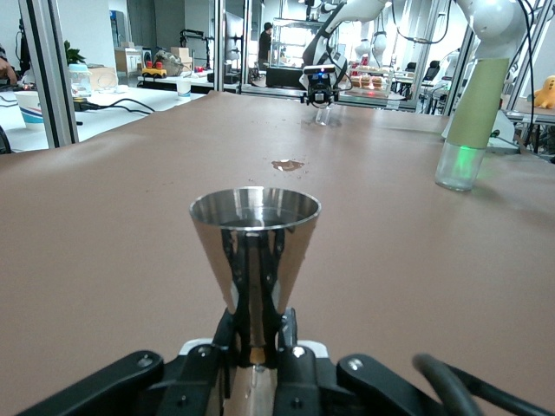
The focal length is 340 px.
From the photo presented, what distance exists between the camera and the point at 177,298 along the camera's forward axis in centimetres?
30.5

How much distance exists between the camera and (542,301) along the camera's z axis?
1.148 feet

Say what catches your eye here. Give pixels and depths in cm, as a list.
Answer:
- bottle (473,113): 59.5 cm
- silvery jigger (255,248): 10.3 cm

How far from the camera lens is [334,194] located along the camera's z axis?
0.573m

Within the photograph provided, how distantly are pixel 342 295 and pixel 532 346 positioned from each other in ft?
0.547

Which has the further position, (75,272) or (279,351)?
(75,272)

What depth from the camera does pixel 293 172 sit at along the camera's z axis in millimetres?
661

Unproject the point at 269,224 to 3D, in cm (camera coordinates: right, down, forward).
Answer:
(-0.4, 0.5, 13.2)

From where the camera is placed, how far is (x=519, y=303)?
0.342 m

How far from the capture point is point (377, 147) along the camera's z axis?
919mm

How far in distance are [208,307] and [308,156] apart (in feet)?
1.763

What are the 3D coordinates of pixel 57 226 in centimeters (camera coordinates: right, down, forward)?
(-26.7, 1.8, 40.0)

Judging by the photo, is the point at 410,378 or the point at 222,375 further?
the point at 410,378

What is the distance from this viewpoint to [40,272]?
0.319 meters

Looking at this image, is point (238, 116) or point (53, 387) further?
point (238, 116)

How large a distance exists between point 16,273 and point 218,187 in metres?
0.298

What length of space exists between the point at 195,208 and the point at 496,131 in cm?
115.6

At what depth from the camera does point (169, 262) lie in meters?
0.355
